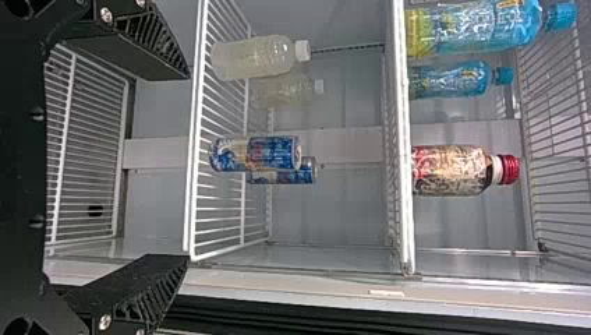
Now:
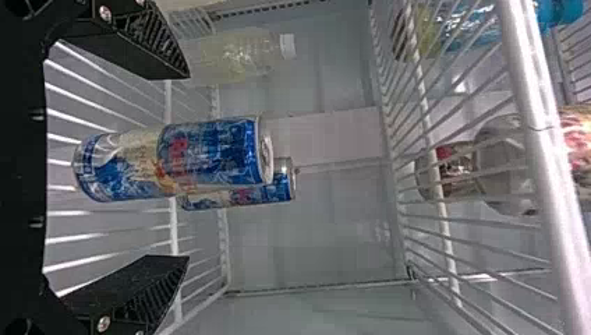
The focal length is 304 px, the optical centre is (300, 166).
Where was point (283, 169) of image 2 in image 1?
[309, 164]
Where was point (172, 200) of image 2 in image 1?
[243, 175]
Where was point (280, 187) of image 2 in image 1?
[306, 174]
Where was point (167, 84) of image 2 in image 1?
[245, 106]
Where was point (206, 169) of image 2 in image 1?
[268, 160]
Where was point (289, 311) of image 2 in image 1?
[305, 250]
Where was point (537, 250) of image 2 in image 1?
[487, 238]
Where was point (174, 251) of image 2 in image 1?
[243, 204]
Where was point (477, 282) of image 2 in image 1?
[434, 252]
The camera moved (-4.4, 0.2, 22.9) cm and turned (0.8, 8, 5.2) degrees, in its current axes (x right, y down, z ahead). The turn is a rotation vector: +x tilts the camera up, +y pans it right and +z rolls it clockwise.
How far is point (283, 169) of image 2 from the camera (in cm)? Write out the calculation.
Same point in image 1: (309, 164)
Lens distortion: small
Without the rotation = (309, 164) rotated by (-0.8, -8, -5.2) degrees = (266, 169)
Shift in x = 266 - 283 = -17 px
Pixels from centre = 266 - 300 = -34 px
Depth = (focal length * move right - pixels from centre * move ahead) / shift = (304 * (-4.4) - (-34) * 22.9) / (-17) = (-1337.6 - (-778.6)) / (-17) = -559 / (-17) = 32.9 cm
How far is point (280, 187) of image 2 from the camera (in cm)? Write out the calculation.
Same point in image 1: (306, 174)
Lens distortion: small
Without the rotation = (306, 174) rotated by (-0.8, -8, -5.2) degrees = (264, 180)
Shift in x = 264 - 280 = -16 px
Pixels from centre = 264 - 300 = -36 px
Depth = (focal length * move right - pixels from centre * move ahead) / shift = (304 * (-4.4) - (-36) * 22.9) / (-16) = (-1337.6 - (-824.4)) / (-16) = -513.2 / (-16) = 32.1 cm
